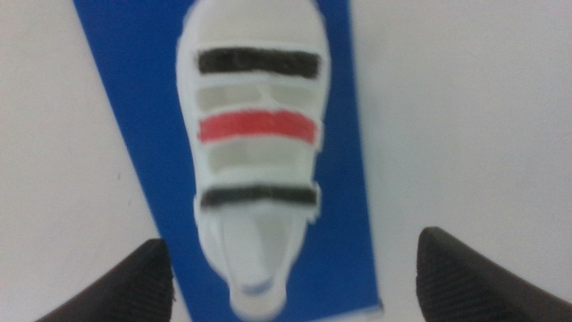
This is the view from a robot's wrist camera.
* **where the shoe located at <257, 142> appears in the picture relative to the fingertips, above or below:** above
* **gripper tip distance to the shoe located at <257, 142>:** 4cm
